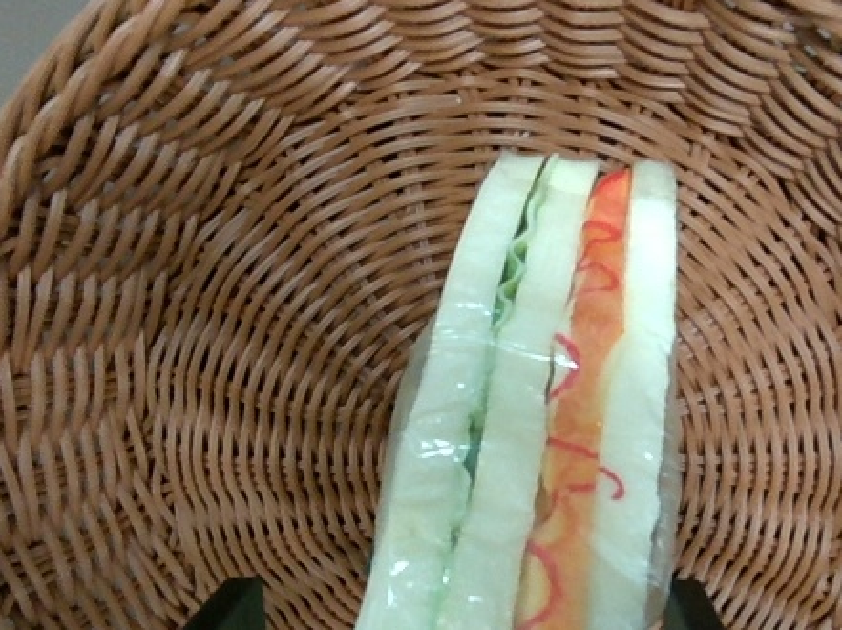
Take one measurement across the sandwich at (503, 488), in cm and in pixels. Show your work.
Physical size: about 5.5 cm
Edge pixels: (392, 465), (674, 524)
Size in the image = sqrt((674 - 392)^2 + (524 - 465)^2) = 288 px
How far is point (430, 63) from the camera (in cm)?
20.0
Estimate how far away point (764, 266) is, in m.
0.20
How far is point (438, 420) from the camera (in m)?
0.14
